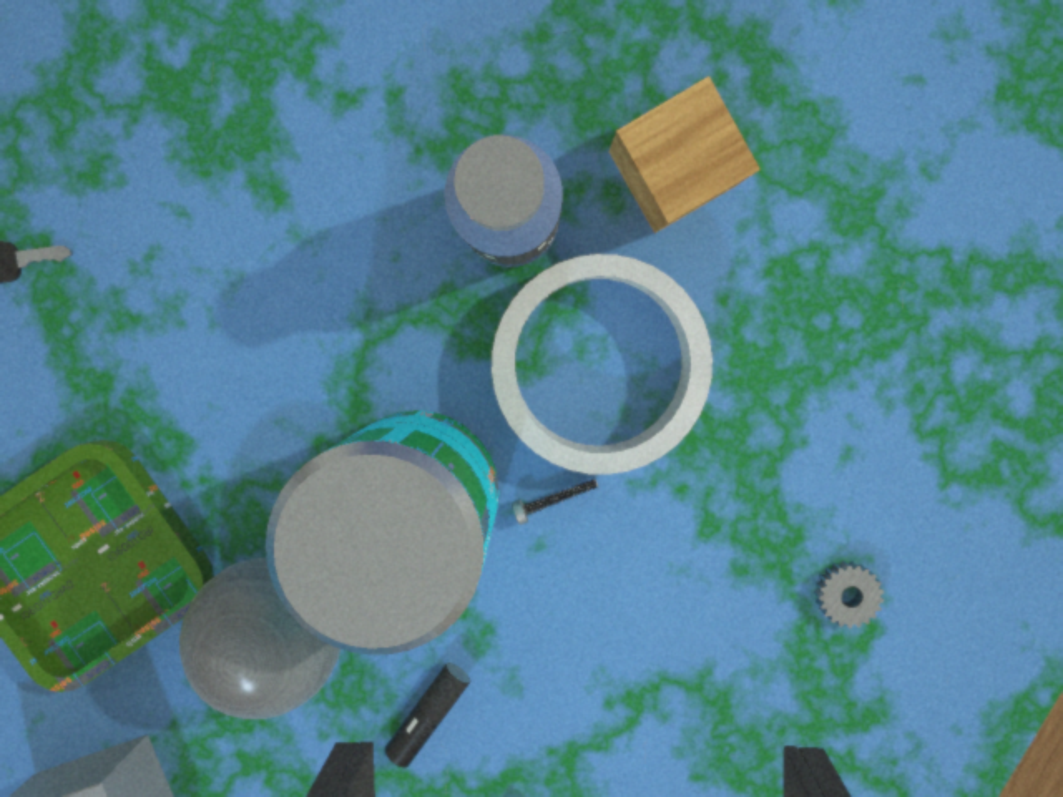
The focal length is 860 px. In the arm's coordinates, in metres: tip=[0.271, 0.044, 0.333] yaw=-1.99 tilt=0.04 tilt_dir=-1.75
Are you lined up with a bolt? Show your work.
Bolt: at (548, 500)
Spot straight below the gripper: (552, 474)
Error right in the picture ≈ -0.002 m
Error up in the picture ≈ -0.011 m
Picture right, in the arm's axes = (cos(yaw), sin(yaw)) = (cos(-1.99), sin(-1.99)) = (-0.407, -0.913)
Picture up, in the arm's axes = (-sin(yaw), cos(yaw)) = (0.913, -0.407)
Move = error right × picture right + error up × picture up = -0.002 × (-0.407, -0.913) + (-0.011) × (0.913, -0.407) = (-0.009, 0.006) m
Target = tip + move = (0.271, 0.044) + (-0.009, 0.006) = (0.262, 0.050) m
Distance to move = √((-0.009)² + 0.006²) = 0.011 m
Lined up (within 0.02 m)? 0.011 < 0.02, so yes
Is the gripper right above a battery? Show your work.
Battery: at (427, 714)
Spot straight below the gripper: (552, 474)
Error right in the picture ≈ -0.058 m
Error up in the picture ≈ -0.108 m
Picture right, in the arm's axes = (cos(yaw), sin(yaw)) = (cos(-1.99), sin(-1.99)) = (-0.407, -0.913)
Picture up, in the arm's axes = (-sin(yaw), cos(yaw)) = (0.913, -0.407)
Move = error right × picture right + error up × picture up = -0.058 × (-0.407, -0.913) + (-0.108) × (0.913, -0.407) = (-0.075, 0.097) m
Target = tip + move = (0.271, 0.044) + (-0.075, 0.097) = (0.196, 0.141) m
Distance to move = √((-0.075)² + 0.097²) = 0.123 m
Lined up (within 0.02 m)? 0.123 ≥ 0.02, so no
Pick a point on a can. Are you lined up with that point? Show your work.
Can: at (386, 533)
Spot straight below the gripper: (552, 474)
Error right in the picture ≈ -0.057 m
Error up in the picture ≈ 0.000 m
Picture right, in the arm's axes = (cos(yaw), sin(yaw)) = (cos(-1.99), sin(-1.99)) = (-0.407, -0.913)
Picture up, in the arm's axes = (-sin(yaw), cos(yaw)) = (0.913, -0.407)
Move = error right × picture right + error up × picture up = -0.057 × (-0.407, -0.913) + 0.000 × (0.913, -0.407) = (0.023, 0.052) m
Target = tip + move = (0.271, 0.044) + (0.023, 0.052) = (0.294, 0.096) m
Distance to move = √(0.023² + 0.052²) = 0.057 m
Lined up (within 0.02 m)? 0.057 ≥ 0.02, so no
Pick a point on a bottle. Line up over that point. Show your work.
Bottle: at (505, 200)
Spot straight below the gripper: (552, 474)
Error right in the picture ≈ -0.015 m
Error up in the picture ≈ 0.110 m
Picture right, in the arm's axes = (cos(yaw), sin(yaw)) = (cos(-1.99), sin(-1.99)) = (-0.407, -0.913)
Picture up, in the arm's axes = (-sin(yaw), cos(yaw)) = (0.913, -0.407)
Move = error right × picture right + error up × picture up = -0.015 × (-0.407, -0.913) + 0.110 × (0.913, -0.407) = (0.107, -0.031) m
Target = tip + move = (0.271, 0.044) + (0.107, -0.031) = (0.378, 0.013) m
Distance to move = √(0.107² + (-0.031)²) = 0.111 m
Lined up before moving (within 0.02 m)? 0.111 ≥ 0.02, so no
